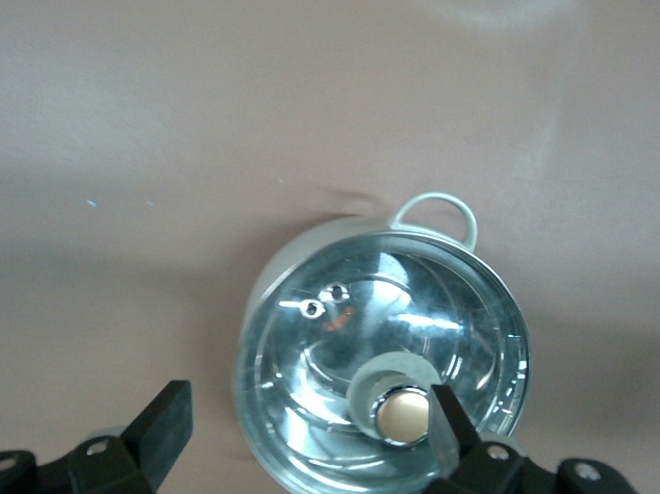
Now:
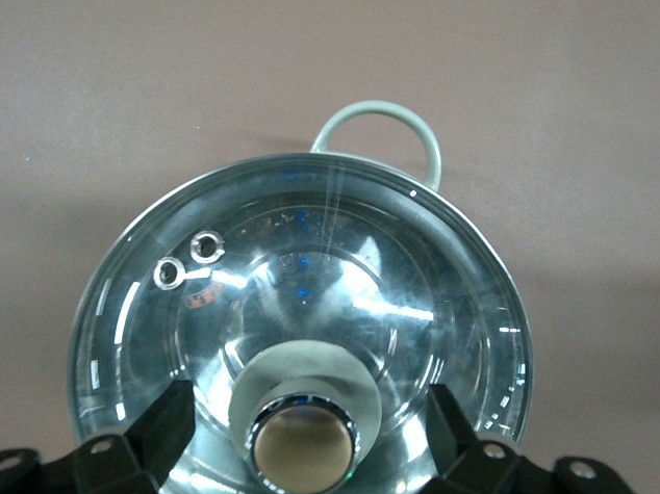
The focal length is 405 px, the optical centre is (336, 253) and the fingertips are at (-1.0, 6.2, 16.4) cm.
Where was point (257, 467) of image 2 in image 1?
[379, 429]
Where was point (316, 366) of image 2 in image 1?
[405, 367]
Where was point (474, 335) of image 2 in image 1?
[488, 340]
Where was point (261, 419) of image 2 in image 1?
[379, 400]
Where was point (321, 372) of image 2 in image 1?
[408, 370]
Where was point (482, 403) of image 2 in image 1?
[494, 390]
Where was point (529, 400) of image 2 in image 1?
[528, 390]
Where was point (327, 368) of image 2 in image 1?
[411, 368]
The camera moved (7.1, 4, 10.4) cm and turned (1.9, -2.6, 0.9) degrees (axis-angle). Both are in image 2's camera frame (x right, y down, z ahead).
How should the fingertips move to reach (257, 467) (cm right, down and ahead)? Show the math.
Same point in image 1: (379, 429)
Lens distortion: small
Without the rotation = (379, 429) rotated by (-1.9, 2.6, -0.9) degrees = (401, 445)
Disparity in x = 401 - 257 = 144 px
Pixels from centre = 401 - 336 = 65 px
Depth = (focal length · move right - pixels from centre · move ahead) / disparity = (405 · 7.1 - 65 · 10.4) / 144 = (2875.5 - 676) / 144 = 2199.5 / 144 = 15.3 cm
Right of the camera = (x - centre x) · depth / focal length = (257 - 336) · 15.3 / 405 = -3.0 cm
Down from the camera = (y - centre y) · depth / focal length = (467 - 253) · 15.3 / 405 = 8.1 cm
From the fingertips = (right, down, depth) - fingertips = (-3.0, 8.1, 15.3) - (-1.0, 6.2, 16.4) = (-2.0, 1.9, -1.1) cm
Between the fingers? no
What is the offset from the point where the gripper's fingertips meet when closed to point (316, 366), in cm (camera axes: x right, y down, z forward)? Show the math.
Same point in image 1: (405, 367)
Lens distortion: small
Without the rotation = (405, 367) rotated by (-1.9, 2.6, -0.9) degrees = (427, 381)
Disparity in x = 427 - 316 = 111 px
Pixels from centre = 427 - 336 = 91 px
Depth = (focal length · move right - pixels from centre · move ahead) / disparity = (405 · 7.1 - 91 · 10.4) / 111 = (2875.5 - 946.4) / 111 = 1929.1 / 111 = 17.4 cm
Right of the camera = (x - centre x) · depth / focal length = (316 - 336) · 17.4 / 405 = -0.9 cm
Down from the camera = (y - centre y) · depth / focal length = (366 - 253) · 17.4 / 405 = 4.9 cm
From the fingertips = (right, down, depth) - fingertips = (-0.9, 4.9, 17.4) - (-1.0, 6.2, 16.4) = (0.1, -1.3, 1.0) cm
Between the fingers? maybe
